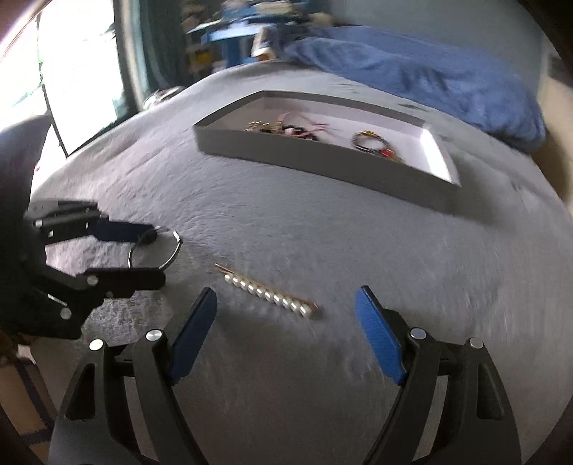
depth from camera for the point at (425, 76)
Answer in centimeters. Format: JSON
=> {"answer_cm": 57.0}
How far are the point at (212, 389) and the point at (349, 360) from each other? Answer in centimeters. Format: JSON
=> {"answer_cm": 7.4}
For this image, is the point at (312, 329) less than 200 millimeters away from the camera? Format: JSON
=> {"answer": true}
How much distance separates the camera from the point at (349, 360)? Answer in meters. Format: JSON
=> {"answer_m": 0.101}
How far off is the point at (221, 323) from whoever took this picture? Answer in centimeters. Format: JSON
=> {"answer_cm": 11.6}
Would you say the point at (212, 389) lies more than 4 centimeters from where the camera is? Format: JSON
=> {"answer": true}
